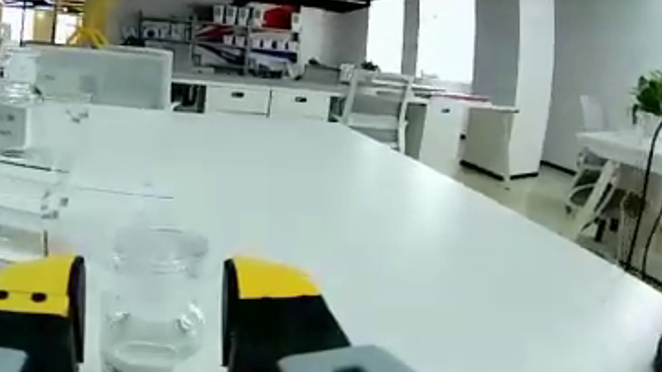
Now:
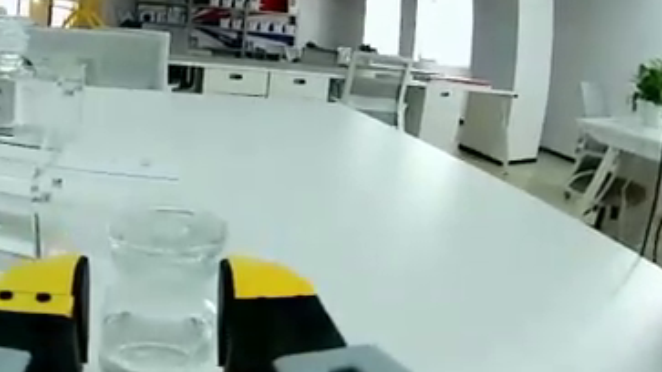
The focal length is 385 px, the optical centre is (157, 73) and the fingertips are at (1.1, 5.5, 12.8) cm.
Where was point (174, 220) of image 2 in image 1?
[168, 237]
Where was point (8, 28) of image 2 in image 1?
[19, 60]
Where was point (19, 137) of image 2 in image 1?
[29, 159]
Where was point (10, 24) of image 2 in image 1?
[21, 57]
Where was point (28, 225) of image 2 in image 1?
[37, 239]
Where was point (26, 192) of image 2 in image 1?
[36, 210]
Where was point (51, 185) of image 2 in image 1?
[59, 203]
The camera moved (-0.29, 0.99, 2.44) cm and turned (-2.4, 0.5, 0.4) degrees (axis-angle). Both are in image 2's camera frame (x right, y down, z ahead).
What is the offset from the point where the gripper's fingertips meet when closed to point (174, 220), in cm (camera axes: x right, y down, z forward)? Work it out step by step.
Match in image 1: (168, 237)
Lens distortion: too large to triangulate
Estimated depth ≈ 11.6 cm
Right of the camera ≈ 0.5 cm
Down from the camera ≈ 4.7 cm
Offset = (right, down, depth) - fingertips = (0.5, 4.7, 11.6) - (1.1, 5.5, 12.8) = (-0.6, -0.8, -1.2) cm
Between the fingers? yes
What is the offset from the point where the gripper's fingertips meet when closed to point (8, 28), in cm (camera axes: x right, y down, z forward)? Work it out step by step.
Match in image 1: (19, 60)
Lens distortion: too large to triangulate
Estimated depth ≈ 28.0 cm
Right of the camera ≈ -11.6 cm
Down from the camera ≈ -3.5 cm
Offset = (right, down, depth) - fingertips = (-11.6, -3.5, 28.0) - (1.1, 5.5, 12.8) = (-12.7, -9.0, 15.2) cm
Between the fingers? no
